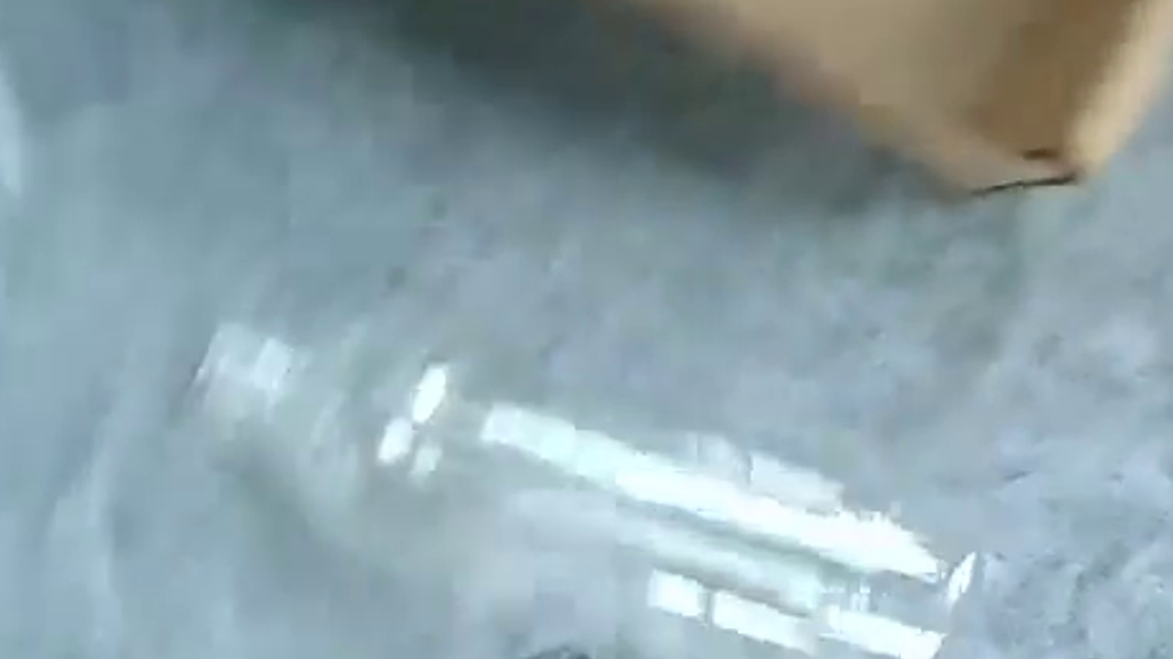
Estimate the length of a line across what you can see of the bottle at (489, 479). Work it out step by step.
Physical size ~ 13.3 cm
Edge pixels: (197, 392), (950, 617)
Size in the image = sqrt((950 - 197)**2 + (617 - 392)**2) = 786 px
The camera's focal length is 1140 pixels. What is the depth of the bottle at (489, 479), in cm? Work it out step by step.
Distance from the camera = focal length * physical size / size in the image = 1140 * 13.3 / 786 = 19.3 cm
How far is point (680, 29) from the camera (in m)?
0.185
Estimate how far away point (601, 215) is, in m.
0.188
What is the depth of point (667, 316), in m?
0.192
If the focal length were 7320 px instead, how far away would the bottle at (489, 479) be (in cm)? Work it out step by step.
Distance from the camera = focal length * physical size / size in the image = 7320 * 13.3 / 786 = 123.9 cm
